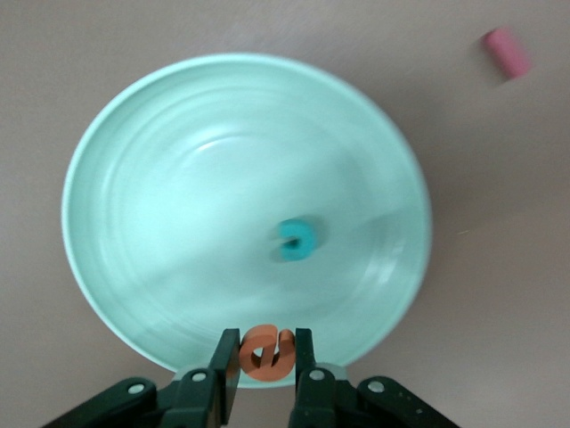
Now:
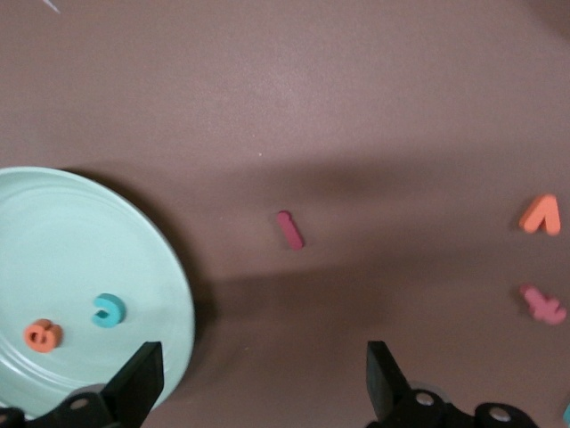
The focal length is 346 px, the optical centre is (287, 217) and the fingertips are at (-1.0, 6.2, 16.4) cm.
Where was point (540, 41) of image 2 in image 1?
out of view
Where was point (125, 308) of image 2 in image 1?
[320, 229]
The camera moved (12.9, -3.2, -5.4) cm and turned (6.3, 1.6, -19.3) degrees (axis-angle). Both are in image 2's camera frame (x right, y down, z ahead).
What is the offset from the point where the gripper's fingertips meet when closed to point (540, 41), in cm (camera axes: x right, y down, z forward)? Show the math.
Same point in image 1: out of view, so can't triangulate
Depth by eye ≈ 20.0 cm
Right of the camera = (x − centre x) × depth ÷ focal length = (540 − 287) × 20.0 ÷ 346 = 14.6 cm
Down from the camera = (y − centre y) × depth ÷ focal length = (41 − 217) × 20.0 ÷ 346 = -10.2 cm
Offset = (right, down, depth) − fingertips = (14.6, -10.2, 20.0) − (-1.0, 6.2, 16.4) = (15.6, -16.4, 3.6) cm
Between the fingers? no
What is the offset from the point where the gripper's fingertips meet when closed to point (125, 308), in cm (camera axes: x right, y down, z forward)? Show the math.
Same point in image 1: (320, 229)
Lens distortion: small
Corrected for the turn = (320, 229) rotated by (-6.3, -1.6, 19.3) degrees = (299, 275)
Parallax in x = 299 − 125 = 174 px
Pixels from centre = 299 − 287 = 12 px
Depth = (focal length × move right − pixels from centre × move ahead) ÷ parallax = (346 × 12.9 − 12 × (-5.4)) ÷ 174 = (4463.4 − (-64.8)) ÷ 174 = 4528.2 ÷ 174 = 26.0 cm
Right of the camera = (x − centre x) × depth ÷ focal length = (125 − 287) × 26.0 ÷ 346 = -12.2 cm
Down from the camera = (y − centre y) × depth ÷ focal length = (308 − 217) × 26.0 ÷ 346 = 6.8 cm
Offset = (right, down, depth) − fingertips = (-12.2, 6.8, 26.0) − (-1.0, 6.2, 16.4) = (-11.2, 0.6, 9.6) cm
Between the fingers? no
